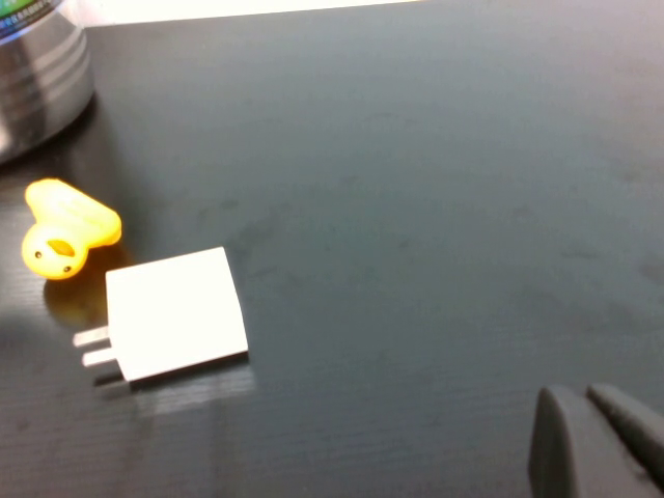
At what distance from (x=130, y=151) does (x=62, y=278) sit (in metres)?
0.119

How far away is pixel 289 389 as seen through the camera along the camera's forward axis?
0.280 metres

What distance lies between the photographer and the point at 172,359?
0.935 feet

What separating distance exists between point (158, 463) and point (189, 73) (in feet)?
1.097

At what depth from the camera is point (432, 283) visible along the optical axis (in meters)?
0.328

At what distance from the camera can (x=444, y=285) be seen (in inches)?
12.88

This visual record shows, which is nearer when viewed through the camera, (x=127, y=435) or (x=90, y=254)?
(x=127, y=435)

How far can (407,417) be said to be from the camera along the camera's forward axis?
270 mm

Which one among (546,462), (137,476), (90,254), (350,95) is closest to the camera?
(546,462)

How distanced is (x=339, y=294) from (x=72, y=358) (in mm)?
130

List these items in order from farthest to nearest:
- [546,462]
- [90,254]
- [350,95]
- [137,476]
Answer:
[350,95] → [90,254] → [137,476] → [546,462]

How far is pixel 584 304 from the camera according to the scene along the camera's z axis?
1.044 ft

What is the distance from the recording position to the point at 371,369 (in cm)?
28.8

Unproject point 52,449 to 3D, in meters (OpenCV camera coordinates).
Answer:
(-0.113, 0.076, 0.258)

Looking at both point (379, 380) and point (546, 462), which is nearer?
point (546, 462)

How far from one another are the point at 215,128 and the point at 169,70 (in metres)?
0.097

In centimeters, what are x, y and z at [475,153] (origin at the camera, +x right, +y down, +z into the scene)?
(9.6, -7.2, 41.6)

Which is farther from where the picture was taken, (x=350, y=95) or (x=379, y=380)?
(x=350, y=95)

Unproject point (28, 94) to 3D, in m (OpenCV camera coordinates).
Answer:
(-0.189, -0.105, 0.398)

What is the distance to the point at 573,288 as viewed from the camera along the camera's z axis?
32.6 centimetres

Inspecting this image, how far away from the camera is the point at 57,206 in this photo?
0.317 m

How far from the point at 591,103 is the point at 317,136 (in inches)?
8.07

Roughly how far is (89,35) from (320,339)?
0.389m
